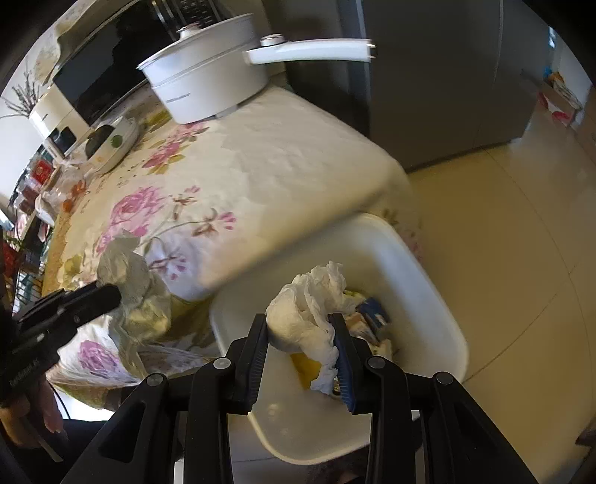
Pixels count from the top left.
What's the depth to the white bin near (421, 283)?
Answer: 21 cm.
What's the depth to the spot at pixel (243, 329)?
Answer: 27 cm.
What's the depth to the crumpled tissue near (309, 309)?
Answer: 11 cm.
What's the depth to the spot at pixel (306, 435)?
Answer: 20 cm.
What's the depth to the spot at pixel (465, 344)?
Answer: 17 cm.
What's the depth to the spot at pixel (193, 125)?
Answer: 35 cm.
